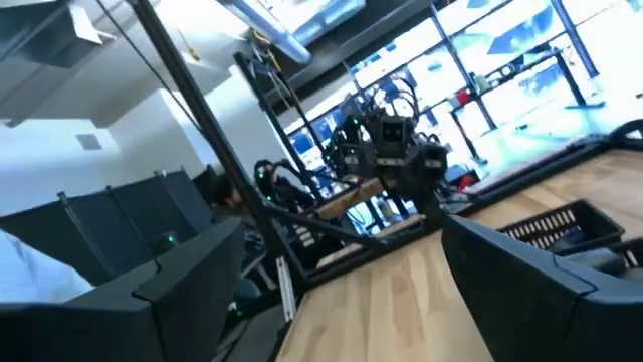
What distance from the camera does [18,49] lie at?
2307 millimetres

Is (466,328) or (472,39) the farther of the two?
(472,39)

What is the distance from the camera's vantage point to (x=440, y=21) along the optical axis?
3.974m

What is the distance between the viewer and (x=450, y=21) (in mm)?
3951

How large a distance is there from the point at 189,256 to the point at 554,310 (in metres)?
0.078

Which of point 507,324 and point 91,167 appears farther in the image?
point 91,167

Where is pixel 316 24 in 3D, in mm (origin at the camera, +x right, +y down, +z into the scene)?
(-35, -1886, 3936)

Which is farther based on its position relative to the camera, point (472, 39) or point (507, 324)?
point (472, 39)

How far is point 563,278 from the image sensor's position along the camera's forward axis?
6.5cm

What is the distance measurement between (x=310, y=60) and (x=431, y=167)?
13.058ft

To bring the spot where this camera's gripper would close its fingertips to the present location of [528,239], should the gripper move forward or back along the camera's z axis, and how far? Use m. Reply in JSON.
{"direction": "forward", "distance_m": 0.347}

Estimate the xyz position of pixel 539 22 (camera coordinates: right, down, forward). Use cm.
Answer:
(252.9, -182.8, 373.8)

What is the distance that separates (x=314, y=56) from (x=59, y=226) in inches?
129.24

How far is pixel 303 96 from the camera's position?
169.53 inches

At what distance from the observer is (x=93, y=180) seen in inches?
136.73

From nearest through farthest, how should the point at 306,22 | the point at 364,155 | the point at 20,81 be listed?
the point at 364,155 < the point at 20,81 < the point at 306,22

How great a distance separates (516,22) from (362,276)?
4.336 meters

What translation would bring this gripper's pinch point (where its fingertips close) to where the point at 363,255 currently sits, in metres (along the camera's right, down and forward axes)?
(0.088, 0.151, 0.636)

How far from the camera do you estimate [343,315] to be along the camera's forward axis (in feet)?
1.859

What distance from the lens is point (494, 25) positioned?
384.6 centimetres

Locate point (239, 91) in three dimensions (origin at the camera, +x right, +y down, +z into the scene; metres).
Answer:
(-0.916, -1.029, 3.738)

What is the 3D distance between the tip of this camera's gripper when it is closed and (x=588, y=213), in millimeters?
453

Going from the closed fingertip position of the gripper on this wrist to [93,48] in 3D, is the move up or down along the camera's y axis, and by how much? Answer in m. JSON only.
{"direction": "up", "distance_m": 1.052}

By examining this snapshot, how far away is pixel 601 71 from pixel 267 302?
448.7cm

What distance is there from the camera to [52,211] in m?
2.143

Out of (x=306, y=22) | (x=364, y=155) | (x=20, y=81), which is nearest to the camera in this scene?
(x=364, y=155)

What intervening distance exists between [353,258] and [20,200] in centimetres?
334.5
